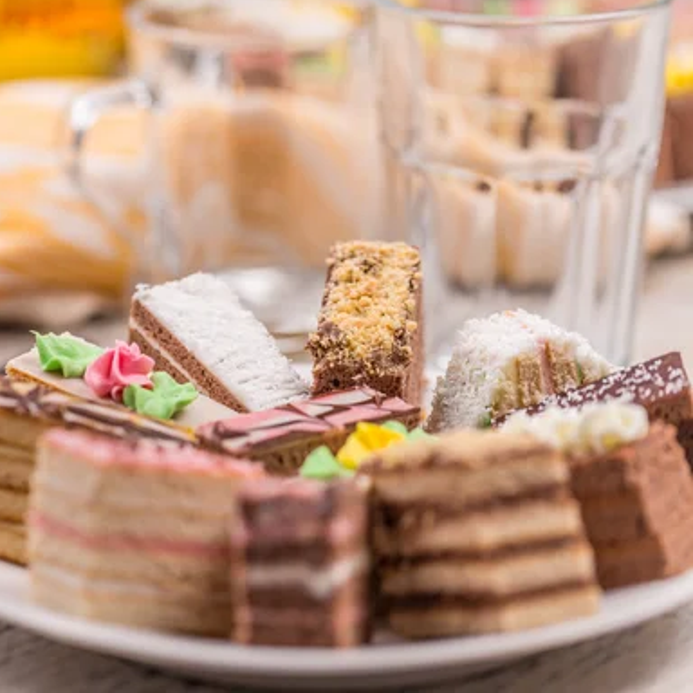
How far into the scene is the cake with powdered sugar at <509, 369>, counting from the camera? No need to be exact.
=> 59 cm
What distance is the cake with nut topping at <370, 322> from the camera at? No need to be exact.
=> 60 cm
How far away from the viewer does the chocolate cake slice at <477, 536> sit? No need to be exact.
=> 50 cm
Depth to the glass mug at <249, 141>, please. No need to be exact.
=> 79 cm
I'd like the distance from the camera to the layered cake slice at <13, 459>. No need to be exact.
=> 55 cm
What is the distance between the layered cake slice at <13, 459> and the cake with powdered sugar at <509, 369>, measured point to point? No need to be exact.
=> 13 cm
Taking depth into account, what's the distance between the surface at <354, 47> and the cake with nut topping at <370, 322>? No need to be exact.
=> 20 cm
